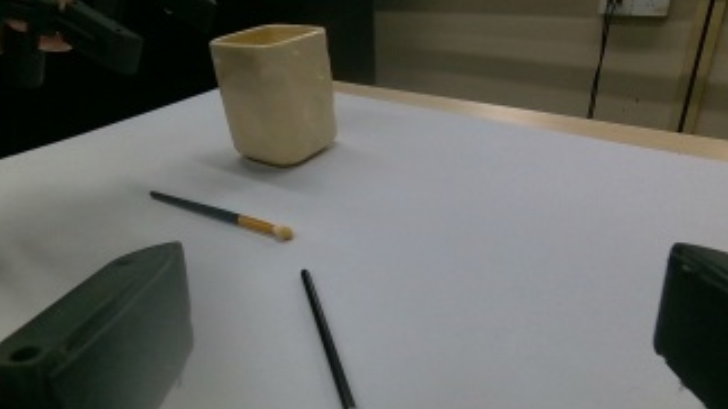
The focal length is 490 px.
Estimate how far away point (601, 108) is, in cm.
144.7
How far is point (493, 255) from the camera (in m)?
0.311
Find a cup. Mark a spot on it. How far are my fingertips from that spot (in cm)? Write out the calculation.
Where the fingertips would meet: pixel (417, 254), depth ≈ 11.2 cm
Cup: pixel (273, 59), depth ≈ 39.4 cm
Forward = object depth − fingertip depth = 39.4 − 11.2 = 28.2 cm
Right of the fingertips ≈ -9.4 cm
Down from the fingertips ≈ -14.1 cm
Total distance = √(forward² + right² + down²) = √(28.2² + (-9.4)² + (-14.1)²) = 32.9 cm
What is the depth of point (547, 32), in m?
1.427
